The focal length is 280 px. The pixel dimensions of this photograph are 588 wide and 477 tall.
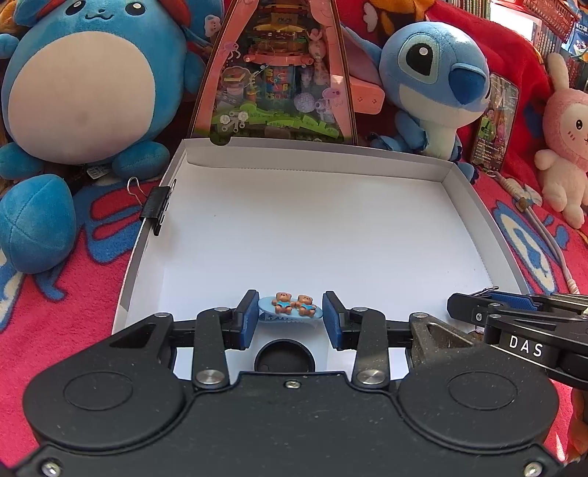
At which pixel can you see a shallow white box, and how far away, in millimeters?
(294, 160), 261 millimeters

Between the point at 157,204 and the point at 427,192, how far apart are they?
264 millimetres

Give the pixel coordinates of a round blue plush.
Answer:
(85,72)

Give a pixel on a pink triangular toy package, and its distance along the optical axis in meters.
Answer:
(276,72), 0.222 meters

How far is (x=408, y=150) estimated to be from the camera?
0.274m

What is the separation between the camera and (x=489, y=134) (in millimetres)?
333

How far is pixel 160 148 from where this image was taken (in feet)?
0.770

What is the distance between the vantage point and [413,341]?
0.274 ft

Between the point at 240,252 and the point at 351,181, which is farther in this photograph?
the point at 351,181

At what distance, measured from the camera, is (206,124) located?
0.241 metres

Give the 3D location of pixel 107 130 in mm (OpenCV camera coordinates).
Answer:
(-153, -84, 178)

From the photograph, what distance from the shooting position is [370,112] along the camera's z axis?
0.876ft

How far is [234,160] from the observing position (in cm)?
25.5

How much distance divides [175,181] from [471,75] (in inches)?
11.69

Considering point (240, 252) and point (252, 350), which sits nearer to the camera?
point (252, 350)

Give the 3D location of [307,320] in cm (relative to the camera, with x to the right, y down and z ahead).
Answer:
(0.9, 5.2, 15.3)

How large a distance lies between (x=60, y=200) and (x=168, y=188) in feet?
0.303

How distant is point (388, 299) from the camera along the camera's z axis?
0.612ft

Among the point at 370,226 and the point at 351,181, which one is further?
the point at 351,181

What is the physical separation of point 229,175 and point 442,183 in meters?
0.241
